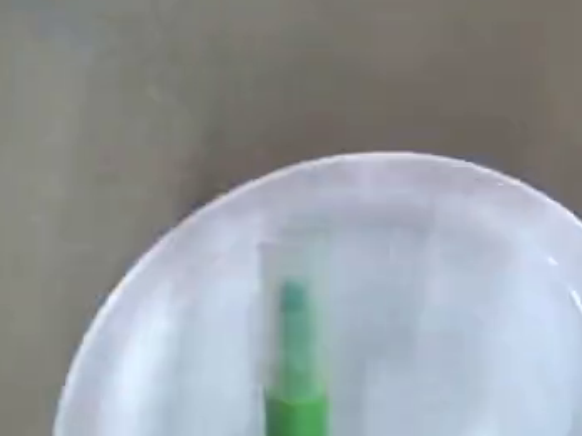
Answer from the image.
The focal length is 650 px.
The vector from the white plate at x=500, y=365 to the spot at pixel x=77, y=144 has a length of 13.9 cm.
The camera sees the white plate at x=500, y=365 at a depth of 18.8 cm.
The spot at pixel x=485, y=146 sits 19.5 cm from the camera.
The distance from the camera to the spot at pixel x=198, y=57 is 19.0 cm.
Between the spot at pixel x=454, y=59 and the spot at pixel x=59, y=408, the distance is 15.0 cm.
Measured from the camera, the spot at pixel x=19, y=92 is 18.7 cm away.
